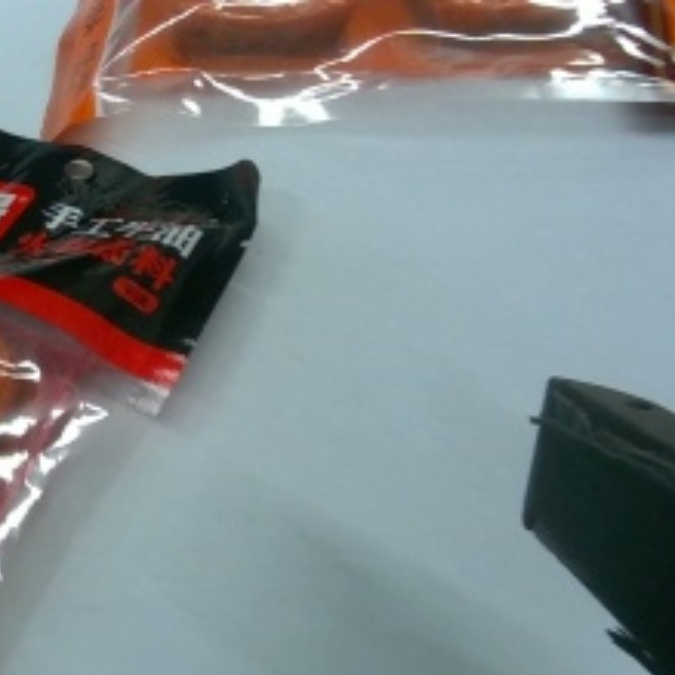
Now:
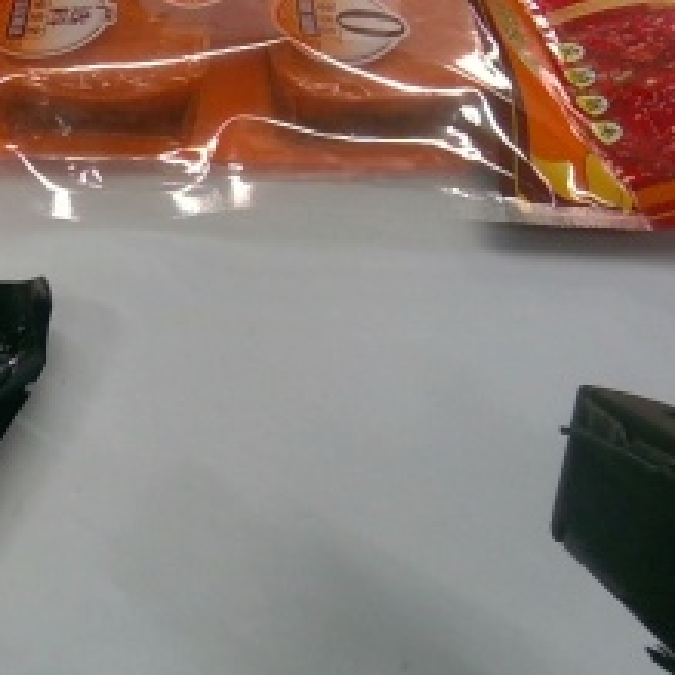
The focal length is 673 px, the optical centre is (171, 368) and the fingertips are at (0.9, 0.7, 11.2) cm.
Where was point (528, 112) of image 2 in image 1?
[669, 11]
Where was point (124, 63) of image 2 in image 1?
out of view
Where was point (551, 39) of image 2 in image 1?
out of view
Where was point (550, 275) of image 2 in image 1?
out of view
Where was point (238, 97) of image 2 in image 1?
[387, 15]
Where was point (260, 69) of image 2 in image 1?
out of view
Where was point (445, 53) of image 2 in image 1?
out of view
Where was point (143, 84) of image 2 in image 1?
[304, 8]
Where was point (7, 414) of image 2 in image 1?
[229, 264]
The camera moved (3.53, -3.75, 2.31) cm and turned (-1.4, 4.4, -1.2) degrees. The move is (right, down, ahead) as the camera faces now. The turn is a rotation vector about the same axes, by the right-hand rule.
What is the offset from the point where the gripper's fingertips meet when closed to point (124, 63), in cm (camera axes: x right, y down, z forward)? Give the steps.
Match in image 1: out of view, so can't triangulate
Estimated depth ≈ 18.1 cm
Right of the camera = (x − centre x) × depth ÷ focal length = (124 − 171) × 18.1 ÷ 673 = -1.3 cm
Down from the camera = (y − centre y) × depth ÷ focal length = (63 − 368) × 18.1 ÷ 673 = -8.2 cm
Offset = (right, down, depth) − fingertips = (-1.3, -8.2, 18.1) − (0.9, 0.7, 11.2) = (-2.2, -8.9, 6.9) cm
Between the fingers? no
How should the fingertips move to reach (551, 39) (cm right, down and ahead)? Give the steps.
Match in image 1: out of view, so can't triangulate
Estimated depth ≈ 20.0 cm
Right of the camera ≈ 11.4 cm
Down from the camera ≈ -9.9 cm
Offset = (right, down, depth) − fingertips = (11.4, -9.9, 20.0) − (0.9, 0.7, 11.2) = (10.5, -10.6, 8.8) cm
Between the fingers? no
